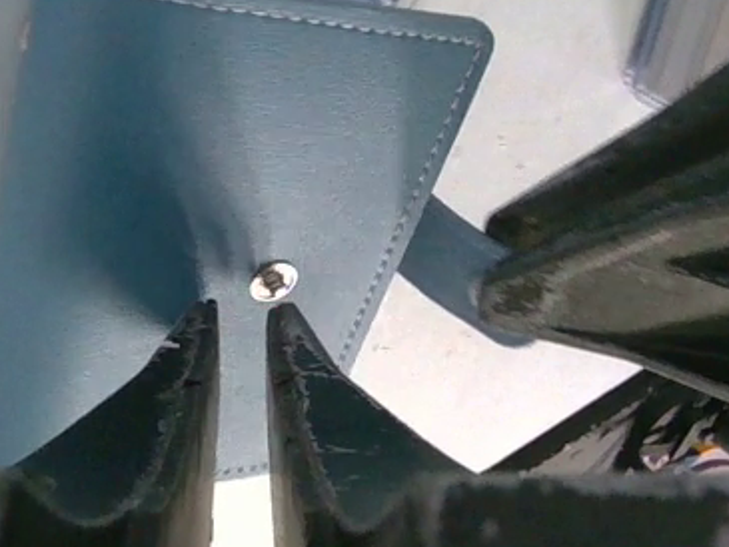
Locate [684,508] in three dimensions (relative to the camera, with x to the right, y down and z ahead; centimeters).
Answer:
(1.2, 0.9, 3.6)

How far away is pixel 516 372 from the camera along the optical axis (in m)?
0.33

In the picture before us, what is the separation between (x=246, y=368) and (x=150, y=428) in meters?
0.08

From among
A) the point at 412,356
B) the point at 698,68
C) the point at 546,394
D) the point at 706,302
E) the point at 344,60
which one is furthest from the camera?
the point at 546,394

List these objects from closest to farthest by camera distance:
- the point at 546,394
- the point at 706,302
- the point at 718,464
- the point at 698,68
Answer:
the point at 706,302, the point at 698,68, the point at 546,394, the point at 718,464

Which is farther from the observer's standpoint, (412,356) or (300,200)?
(412,356)

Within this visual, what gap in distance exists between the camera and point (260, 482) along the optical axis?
0.825 ft

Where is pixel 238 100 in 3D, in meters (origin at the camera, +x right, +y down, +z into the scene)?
(-0.019, -0.026, 0.128)

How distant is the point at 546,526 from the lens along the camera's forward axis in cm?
3.5

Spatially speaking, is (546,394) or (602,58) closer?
(602,58)

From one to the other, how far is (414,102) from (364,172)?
1.5cm

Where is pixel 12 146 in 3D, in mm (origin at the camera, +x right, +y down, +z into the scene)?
(-54, -20, 126)

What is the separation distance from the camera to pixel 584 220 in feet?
0.51

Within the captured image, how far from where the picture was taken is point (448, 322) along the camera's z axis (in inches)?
10.77

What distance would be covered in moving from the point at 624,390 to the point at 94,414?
377 mm

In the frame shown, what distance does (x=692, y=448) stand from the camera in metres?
0.53

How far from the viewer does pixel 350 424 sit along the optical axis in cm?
9.3

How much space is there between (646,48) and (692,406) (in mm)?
292

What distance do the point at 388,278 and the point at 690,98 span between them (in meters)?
0.06

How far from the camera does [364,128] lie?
14.2 cm

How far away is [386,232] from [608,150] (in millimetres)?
43

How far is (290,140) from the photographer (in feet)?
0.45

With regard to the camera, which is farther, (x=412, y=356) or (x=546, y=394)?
(x=546, y=394)
